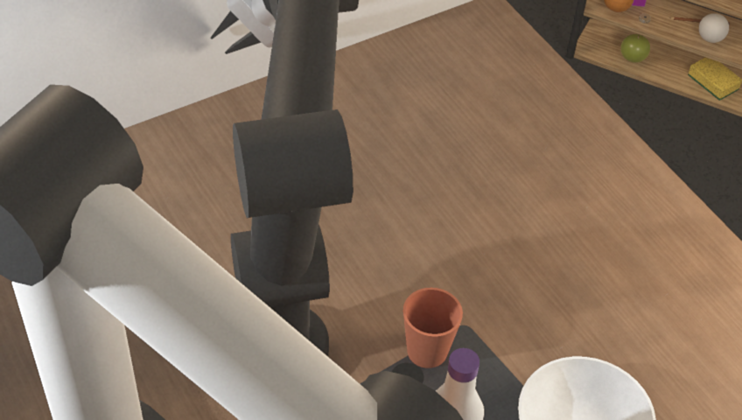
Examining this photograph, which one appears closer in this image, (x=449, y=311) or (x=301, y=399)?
(x=301, y=399)

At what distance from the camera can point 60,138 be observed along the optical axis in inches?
34.70

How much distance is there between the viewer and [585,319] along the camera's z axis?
61.39 inches

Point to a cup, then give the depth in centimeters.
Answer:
[431, 319], 151.0 centimeters

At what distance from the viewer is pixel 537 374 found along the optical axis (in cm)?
145.8

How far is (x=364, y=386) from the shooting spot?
3.196ft

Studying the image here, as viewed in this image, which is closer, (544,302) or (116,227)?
(116,227)

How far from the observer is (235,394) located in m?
0.909

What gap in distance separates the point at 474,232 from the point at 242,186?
58.0 centimetres

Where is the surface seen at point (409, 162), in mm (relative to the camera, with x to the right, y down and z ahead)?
(52, -66, 1718)

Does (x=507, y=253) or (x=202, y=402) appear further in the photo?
(x=507, y=253)

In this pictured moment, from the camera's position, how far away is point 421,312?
149.9 cm

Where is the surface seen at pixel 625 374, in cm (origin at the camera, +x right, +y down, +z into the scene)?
(29.7, 19.2, 146.1)

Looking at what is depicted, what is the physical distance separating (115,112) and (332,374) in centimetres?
87.6

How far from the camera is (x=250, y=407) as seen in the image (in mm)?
912

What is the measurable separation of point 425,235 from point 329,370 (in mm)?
717

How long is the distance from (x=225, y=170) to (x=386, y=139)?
229mm

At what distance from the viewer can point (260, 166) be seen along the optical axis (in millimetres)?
1083
